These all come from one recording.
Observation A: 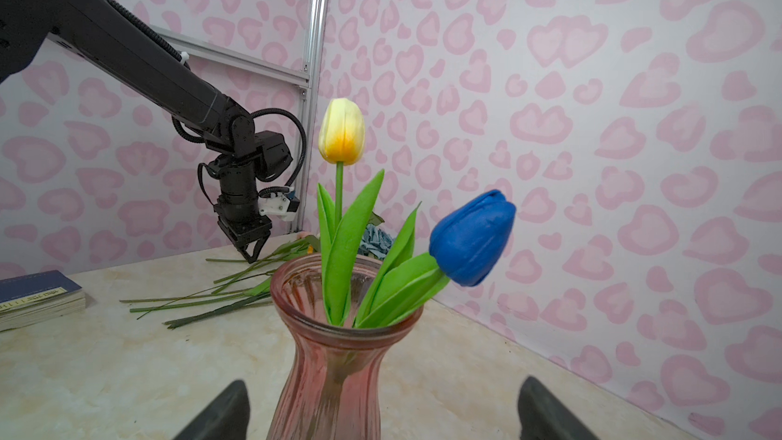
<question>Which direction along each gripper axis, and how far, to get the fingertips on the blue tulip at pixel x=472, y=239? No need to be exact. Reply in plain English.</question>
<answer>That's 42 mm to the right, 16 mm up and 60 mm forward.</answer>
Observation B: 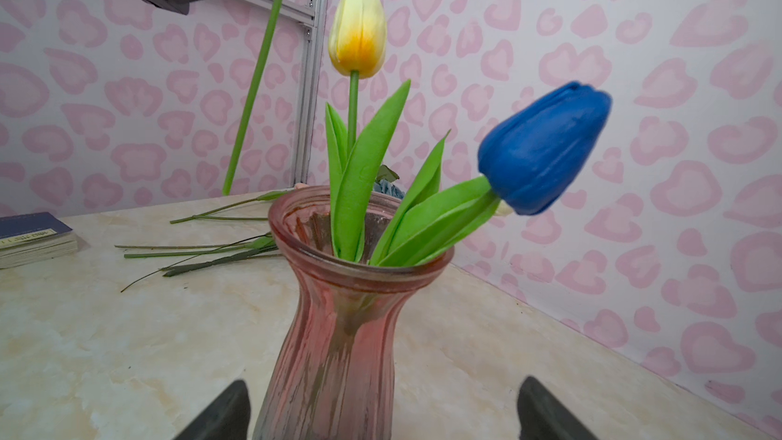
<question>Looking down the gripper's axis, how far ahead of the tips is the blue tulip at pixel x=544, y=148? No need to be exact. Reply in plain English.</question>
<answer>Close to 37 mm.</answer>
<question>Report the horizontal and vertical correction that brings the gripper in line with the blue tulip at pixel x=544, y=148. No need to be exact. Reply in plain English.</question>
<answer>That's 54 mm to the right and 61 mm up.</answer>
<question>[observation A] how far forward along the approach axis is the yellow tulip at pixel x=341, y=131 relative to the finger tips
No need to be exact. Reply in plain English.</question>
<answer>158 mm more.</answer>
